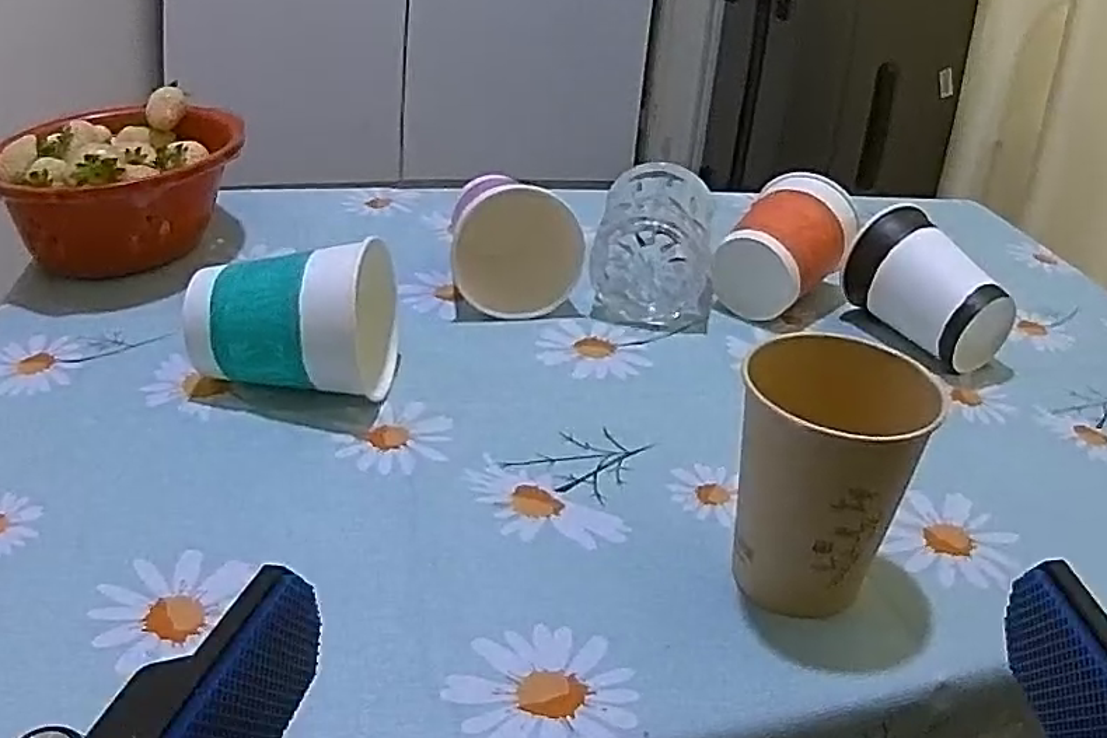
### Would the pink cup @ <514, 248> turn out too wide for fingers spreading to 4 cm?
yes

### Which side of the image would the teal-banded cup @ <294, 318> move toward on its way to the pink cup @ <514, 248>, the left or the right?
right

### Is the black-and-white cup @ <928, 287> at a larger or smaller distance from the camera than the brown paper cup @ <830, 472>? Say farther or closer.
farther

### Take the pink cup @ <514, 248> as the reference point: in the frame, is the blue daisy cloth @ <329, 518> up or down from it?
down

